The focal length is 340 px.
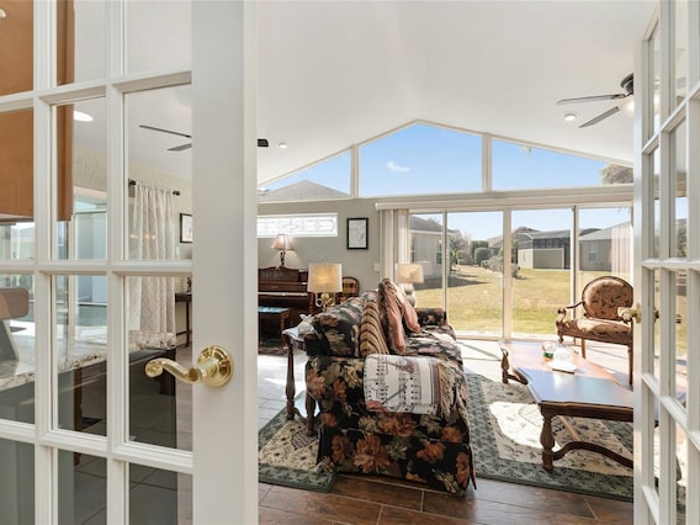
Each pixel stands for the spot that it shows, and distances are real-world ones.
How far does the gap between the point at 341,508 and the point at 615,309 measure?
3961 millimetres

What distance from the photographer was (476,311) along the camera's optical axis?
5006 millimetres

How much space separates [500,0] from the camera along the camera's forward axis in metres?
2.35

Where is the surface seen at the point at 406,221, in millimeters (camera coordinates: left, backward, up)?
(-870, -5172, 626)

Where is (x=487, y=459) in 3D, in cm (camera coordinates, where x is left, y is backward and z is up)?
(-83, -202, -119)

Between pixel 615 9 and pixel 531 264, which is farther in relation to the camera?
pixel 531 264

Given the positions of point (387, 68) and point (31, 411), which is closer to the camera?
point (31, 411)

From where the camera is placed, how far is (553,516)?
5.12 feet

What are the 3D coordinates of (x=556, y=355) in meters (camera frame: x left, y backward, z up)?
(-1.73, -2.78, -0.78)

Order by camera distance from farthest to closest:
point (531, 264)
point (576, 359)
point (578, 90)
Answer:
point (531, 264)
point (578, 90)
point (576, 359)

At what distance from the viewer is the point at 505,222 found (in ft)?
15.8

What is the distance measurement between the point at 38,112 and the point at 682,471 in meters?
1.50

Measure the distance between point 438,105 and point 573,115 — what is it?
5.08 ft

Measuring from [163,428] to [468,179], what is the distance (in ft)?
16.2

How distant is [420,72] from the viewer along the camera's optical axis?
11.8 feet

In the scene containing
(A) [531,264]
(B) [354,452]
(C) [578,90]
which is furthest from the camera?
(A) [531,264]

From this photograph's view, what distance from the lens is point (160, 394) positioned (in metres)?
0.75

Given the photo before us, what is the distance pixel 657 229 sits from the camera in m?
0.83

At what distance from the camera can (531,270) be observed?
4761 mm

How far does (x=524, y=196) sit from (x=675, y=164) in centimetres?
433

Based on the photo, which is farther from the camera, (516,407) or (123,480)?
(516,407)

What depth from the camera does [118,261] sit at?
65 cm

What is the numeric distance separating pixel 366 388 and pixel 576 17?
2915 millimetres
